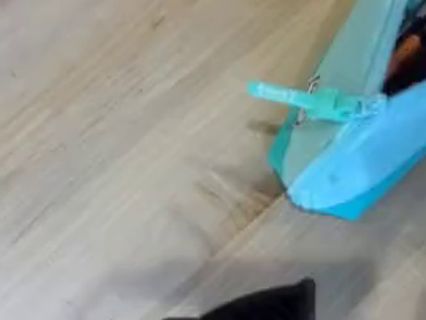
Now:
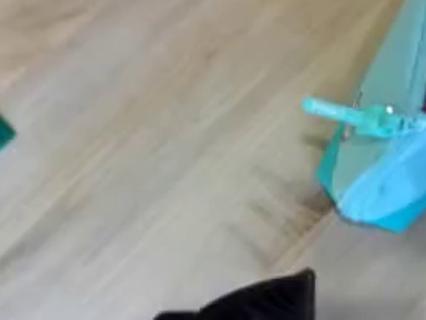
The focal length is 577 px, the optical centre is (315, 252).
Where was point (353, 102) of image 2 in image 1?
[308, 85]
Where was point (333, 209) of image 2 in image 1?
[283, 195]
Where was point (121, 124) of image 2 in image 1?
[57, 92]
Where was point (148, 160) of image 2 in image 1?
[86, 133]
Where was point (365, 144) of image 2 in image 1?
[318, 129]
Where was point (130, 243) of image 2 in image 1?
[64, 221]
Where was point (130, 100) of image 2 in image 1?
[68, 66]
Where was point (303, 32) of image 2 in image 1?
[258, 3]
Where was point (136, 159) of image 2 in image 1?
[73, 131]
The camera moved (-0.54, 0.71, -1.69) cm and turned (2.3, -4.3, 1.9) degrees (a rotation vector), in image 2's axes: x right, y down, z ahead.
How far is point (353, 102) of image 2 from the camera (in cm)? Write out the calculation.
Match in image 1: (308, 85)
Lens distortion: small
Corrected for the turn = (308, 85) rotated by (-2.3, 4.3, -1.9) degrees = (346, 109)
Disparity in x = 346 - 353 = -7 px, too small to triangulate
Depth ~ 43.1 cm
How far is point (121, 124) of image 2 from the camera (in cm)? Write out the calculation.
Match in image 1: (57, 92)
Lens distortion: small
Corrected for the turn = (57, 92) rotated by (-2.3, 4.3, -1.9) degrees = (105, 129)
Disparity in x = 105 - 121 = -16 px
Pixels from centre = 105 - 315 = -210 px
Depth = (focal length * move right - pixels from centre * move ahead) / disparity = (577 * (-0.54) - (-210) * (-1.69)) / (-16) = (-311.58 - 354.9) / (-16) = -666.48 / (-16) = 41.7 cm
